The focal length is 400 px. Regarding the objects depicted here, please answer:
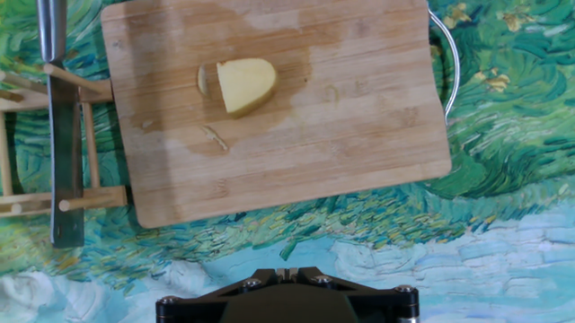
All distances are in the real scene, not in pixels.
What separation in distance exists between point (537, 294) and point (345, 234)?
21.8cm

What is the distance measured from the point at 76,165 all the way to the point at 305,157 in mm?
227

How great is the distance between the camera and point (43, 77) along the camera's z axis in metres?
0.439

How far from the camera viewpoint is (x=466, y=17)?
0.433 meters

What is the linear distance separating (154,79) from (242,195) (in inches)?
5.93

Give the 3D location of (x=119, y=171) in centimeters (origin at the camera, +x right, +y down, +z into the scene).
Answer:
(-18.4, 0.5, 43.7)

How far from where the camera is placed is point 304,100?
1.382 ft

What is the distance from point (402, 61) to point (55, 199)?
1.151 ft

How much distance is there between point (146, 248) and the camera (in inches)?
17.41

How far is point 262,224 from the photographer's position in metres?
0.441

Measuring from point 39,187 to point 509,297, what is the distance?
20.52 inches

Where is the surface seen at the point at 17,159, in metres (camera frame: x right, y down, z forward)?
(-0.295, -0.009, 0.438)

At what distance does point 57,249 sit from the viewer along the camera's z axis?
44.3 cm

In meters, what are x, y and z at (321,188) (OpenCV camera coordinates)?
(0.032, 0.023, 0.425)

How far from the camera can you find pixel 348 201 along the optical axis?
44.1 cm

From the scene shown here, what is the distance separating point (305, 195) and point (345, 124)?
0.085 m

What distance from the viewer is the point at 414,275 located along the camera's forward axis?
441 mm

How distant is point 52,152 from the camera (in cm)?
34.7
